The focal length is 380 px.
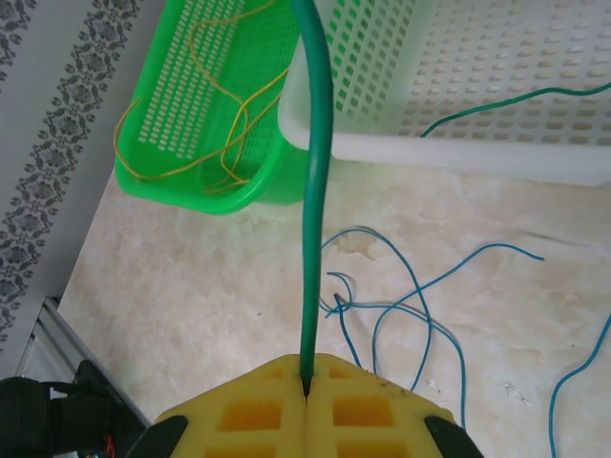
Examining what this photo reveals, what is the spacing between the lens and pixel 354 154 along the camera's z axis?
228mm

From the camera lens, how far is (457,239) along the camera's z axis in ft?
0.928

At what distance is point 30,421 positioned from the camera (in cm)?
38.5

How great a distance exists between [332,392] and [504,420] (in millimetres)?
225

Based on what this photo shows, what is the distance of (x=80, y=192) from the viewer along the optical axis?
683mm

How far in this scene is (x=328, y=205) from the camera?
1.184 ft

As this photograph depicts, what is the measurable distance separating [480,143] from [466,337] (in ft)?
0.475

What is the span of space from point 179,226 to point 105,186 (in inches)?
12.56

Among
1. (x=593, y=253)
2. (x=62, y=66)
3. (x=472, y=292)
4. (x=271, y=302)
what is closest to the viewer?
(x=593, y=253)

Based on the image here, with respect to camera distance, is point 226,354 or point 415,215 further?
point 226,354

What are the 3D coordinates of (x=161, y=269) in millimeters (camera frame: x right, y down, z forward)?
(-189, 48, 493)

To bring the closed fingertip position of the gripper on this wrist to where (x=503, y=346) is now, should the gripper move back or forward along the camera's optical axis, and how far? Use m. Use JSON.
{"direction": "forward", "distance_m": 0.155}

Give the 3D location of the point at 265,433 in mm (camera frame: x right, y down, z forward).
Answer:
(-6, 32, 59)

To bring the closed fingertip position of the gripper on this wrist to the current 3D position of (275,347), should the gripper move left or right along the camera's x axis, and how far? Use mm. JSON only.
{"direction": "left", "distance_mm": 29}

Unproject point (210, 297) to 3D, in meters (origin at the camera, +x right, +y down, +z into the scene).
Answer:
(-0.108, 0.073, 0.426)

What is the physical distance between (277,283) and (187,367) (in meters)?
0.152

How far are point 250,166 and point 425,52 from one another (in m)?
0.215

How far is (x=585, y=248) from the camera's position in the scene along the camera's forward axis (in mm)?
235

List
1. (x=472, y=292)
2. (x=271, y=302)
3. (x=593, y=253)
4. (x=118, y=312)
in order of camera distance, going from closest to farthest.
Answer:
(x=593, y=253), (x=472, y=292), (x=271, y=302), (x=118, y=312)

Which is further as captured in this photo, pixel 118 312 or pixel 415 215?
pixel 118 312

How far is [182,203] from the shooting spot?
334 millimetres

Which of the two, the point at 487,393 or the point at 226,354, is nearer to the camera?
the point at 487,393

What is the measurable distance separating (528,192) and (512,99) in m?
0.072

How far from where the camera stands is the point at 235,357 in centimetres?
38.2

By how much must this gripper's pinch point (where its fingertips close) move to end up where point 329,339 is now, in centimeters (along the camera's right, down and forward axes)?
(2.0, 5.7, 23.2)

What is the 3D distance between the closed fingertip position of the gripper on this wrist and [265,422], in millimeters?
25

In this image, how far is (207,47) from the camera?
18.92 inches
